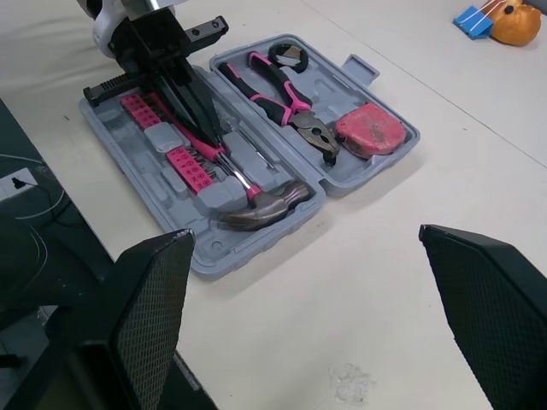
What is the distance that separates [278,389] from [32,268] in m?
0.34

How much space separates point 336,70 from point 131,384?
1.221 feet

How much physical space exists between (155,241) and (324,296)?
0.18 metres

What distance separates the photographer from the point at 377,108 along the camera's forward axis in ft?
1.11

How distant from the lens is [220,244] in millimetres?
246

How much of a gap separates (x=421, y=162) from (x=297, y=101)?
0.14 meters

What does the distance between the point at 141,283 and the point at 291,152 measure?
0.783ft

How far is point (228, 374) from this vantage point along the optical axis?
0.20 meters

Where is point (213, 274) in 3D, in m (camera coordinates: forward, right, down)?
(0.222, -0.042, 0.046)

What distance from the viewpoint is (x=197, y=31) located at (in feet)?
0.89

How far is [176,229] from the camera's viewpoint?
0.24 m

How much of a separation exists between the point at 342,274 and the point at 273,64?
243 millimetres

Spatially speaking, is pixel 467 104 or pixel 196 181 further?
pixel 467 104

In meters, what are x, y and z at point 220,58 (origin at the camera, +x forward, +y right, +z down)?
(0.354, -0.060, -0.155)

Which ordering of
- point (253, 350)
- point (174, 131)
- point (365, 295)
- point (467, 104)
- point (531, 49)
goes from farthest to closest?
point (531, 49)
point (467, 104)
point (174, 131)
point (365, 295)
point (253, 350)

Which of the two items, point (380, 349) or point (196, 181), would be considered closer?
point (380, 349)

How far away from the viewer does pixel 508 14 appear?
1.647ft

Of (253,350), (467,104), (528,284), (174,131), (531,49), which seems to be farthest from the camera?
(531,49)

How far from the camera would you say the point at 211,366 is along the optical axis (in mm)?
206

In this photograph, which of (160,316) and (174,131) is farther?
(174,131)

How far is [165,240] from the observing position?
3.41 inches

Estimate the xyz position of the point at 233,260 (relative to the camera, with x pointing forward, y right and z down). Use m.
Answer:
(0.229, -0.029, 0.037)

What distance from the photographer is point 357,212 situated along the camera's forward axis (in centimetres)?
28.9
